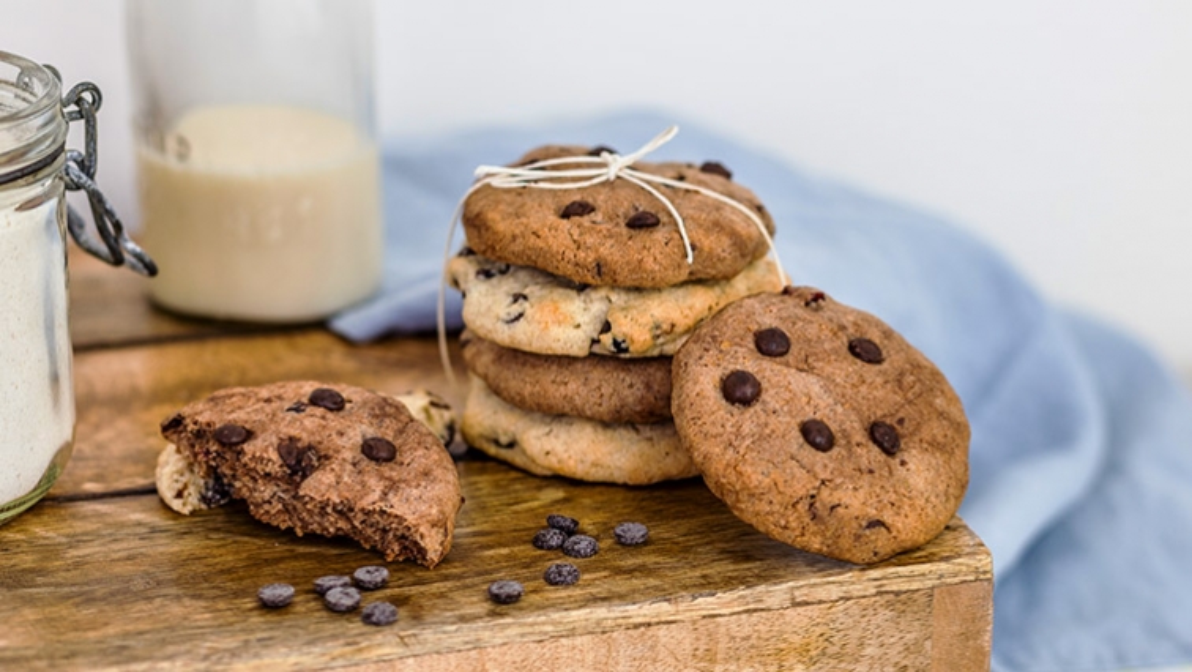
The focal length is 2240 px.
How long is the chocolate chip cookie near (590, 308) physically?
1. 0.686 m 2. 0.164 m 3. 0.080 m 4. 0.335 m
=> 3
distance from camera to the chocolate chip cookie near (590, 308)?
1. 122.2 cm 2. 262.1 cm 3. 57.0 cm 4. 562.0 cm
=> 3
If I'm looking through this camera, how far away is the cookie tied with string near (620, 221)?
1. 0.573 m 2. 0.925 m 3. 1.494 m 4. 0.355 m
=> 1
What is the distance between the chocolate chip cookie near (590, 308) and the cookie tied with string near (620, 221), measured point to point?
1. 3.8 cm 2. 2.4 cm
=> 2
